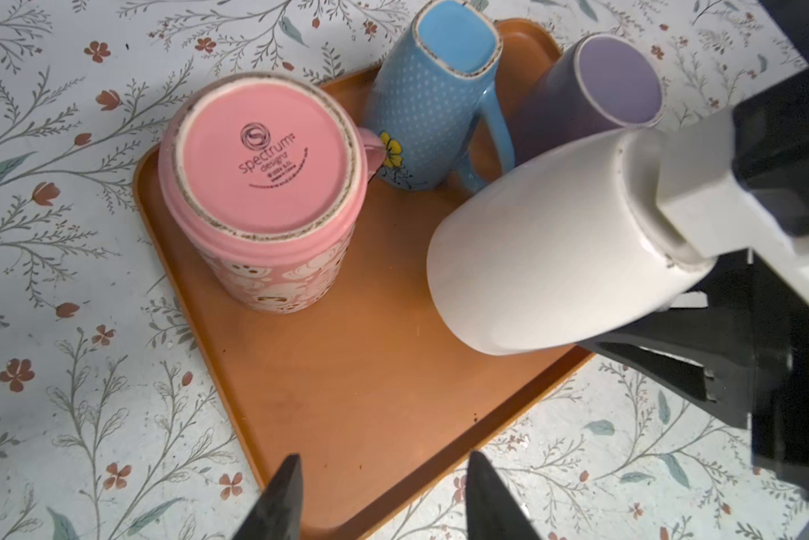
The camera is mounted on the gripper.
[request] Suppose the blue mug at (433,103) gets towed away from the purple mug at (599,85). Which side of the blue mug at (433,103) is at the front, right or left?
[reply] Left.
[request] Suppose someone stood far beyond both objects, looking straight back toward the camera. Which would be farther from them, the pink mug at (262,180) or the purple mug at (599,85)?
[reply] The pink mug.
[request] Which border of the frame, right or left, lies furthest from the pink mug at (262,180)?
[reply] Right.
[request] If pixel size alone were used to judge real size, would that method underestimate or overestimate the purple mug at (599,85) relative to the pink mug at (262,180)?
[reply] Underestimate.
[request] Does the white mug at (545,252) fall short of being as close to the camera as the blue mug at (433,103)?
[reply] No.
[request] Taking the top-left corner as the origin, which would have the minimum y pixel coordinate, the purple mug at (599,85) or the pink mug at (262,180)?
[reply] The purple mug.
